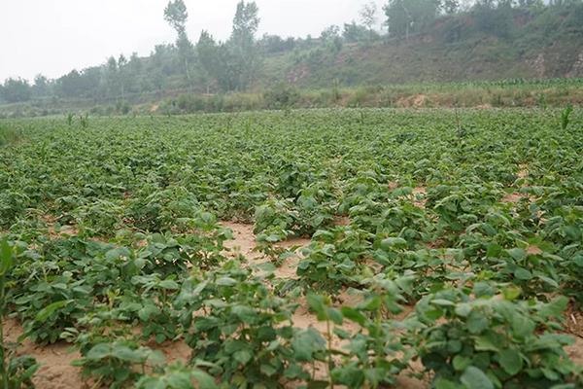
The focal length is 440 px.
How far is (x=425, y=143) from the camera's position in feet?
35.4

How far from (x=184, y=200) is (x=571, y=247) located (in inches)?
157

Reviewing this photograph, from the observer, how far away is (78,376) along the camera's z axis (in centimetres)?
279

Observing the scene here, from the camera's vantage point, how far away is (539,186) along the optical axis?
219 inches

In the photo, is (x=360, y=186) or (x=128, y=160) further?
(x=128, y=160)

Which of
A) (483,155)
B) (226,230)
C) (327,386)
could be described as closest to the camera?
(327,386)

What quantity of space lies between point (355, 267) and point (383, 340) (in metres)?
1.53

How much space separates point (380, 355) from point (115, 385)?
1492 millimetres

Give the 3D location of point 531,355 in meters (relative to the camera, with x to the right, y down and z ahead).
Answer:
(1.16, 0.78, 2.11)

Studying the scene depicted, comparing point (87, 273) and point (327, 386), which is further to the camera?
point (87, 273)

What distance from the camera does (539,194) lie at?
16.5ft

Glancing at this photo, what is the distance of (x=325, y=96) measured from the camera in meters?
39.2

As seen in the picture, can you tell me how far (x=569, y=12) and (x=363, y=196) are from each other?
66.2 metres

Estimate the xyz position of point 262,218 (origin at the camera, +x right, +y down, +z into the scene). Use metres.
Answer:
(-0.34, 0.28, 5.16)

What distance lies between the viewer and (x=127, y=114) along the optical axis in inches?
1927

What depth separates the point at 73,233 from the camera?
18.4ft

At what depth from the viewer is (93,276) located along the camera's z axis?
334 centimetres

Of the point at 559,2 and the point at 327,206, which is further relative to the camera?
the point at 559,2

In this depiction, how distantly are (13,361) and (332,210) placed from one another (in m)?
3.74

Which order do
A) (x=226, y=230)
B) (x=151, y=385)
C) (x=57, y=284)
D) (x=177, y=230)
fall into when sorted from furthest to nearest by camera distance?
(x=177, y=230) → (x=226, y=230) → (x=57, y=284) → (x=151, y=385)

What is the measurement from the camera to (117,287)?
11.1 ft

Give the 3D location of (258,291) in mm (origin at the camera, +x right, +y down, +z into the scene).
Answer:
(-186, 553, 2488)

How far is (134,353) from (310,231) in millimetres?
3247
